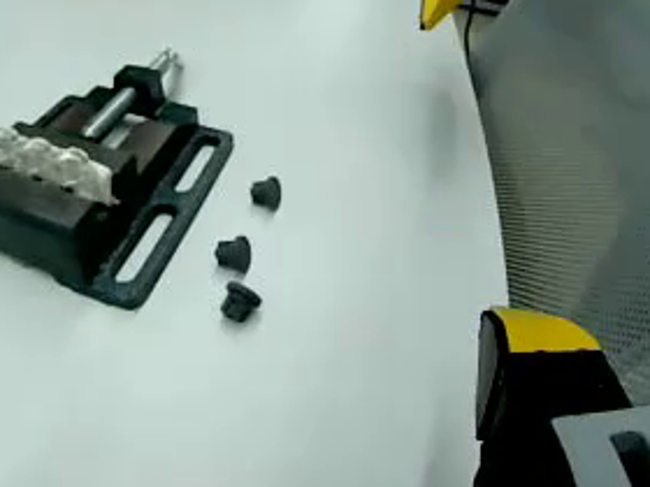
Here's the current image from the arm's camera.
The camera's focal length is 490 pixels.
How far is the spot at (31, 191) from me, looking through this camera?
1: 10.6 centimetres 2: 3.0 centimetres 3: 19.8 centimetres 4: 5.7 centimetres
3
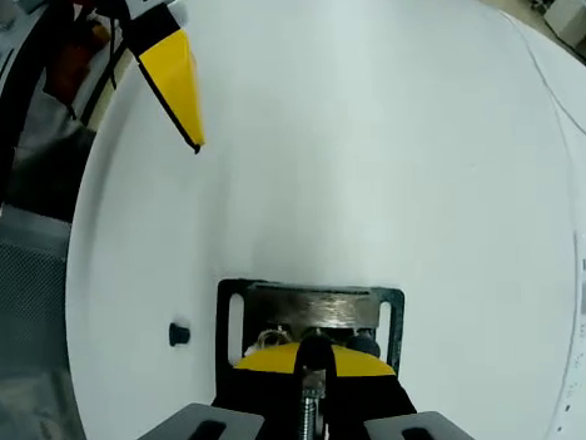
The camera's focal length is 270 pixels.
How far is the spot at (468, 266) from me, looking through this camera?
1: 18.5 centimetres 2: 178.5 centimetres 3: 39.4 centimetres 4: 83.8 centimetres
1
